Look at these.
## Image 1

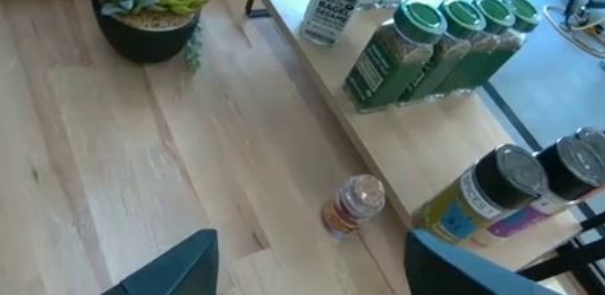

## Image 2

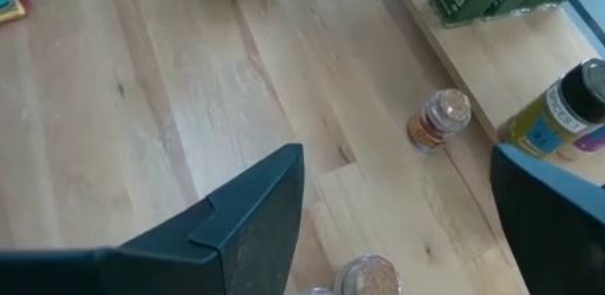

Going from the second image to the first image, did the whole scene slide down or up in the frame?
down
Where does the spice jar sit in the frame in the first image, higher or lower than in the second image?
lower
